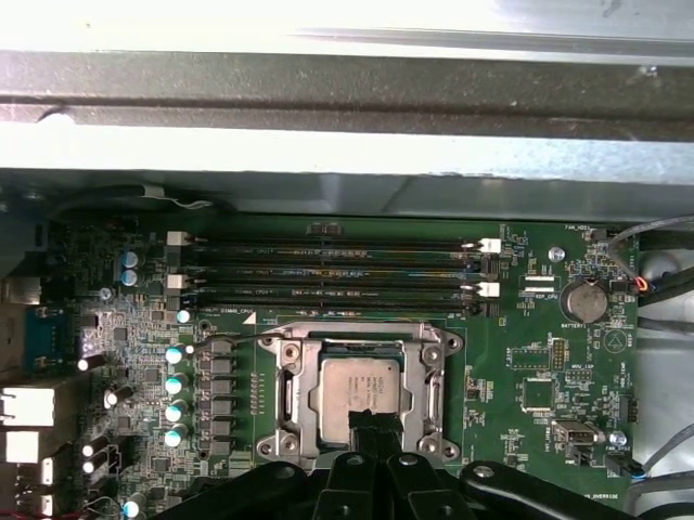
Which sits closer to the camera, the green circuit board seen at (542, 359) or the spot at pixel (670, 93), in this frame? The spot at pixel (670, 93) sits closer.
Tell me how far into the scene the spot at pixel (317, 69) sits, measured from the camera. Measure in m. Somewhere near 0.066 m.
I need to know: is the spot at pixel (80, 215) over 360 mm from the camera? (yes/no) no
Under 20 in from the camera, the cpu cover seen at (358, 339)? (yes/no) yes
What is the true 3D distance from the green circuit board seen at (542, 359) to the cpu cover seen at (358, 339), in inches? ~3.7 in
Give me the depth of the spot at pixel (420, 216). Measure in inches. Depth: 8.4 in.
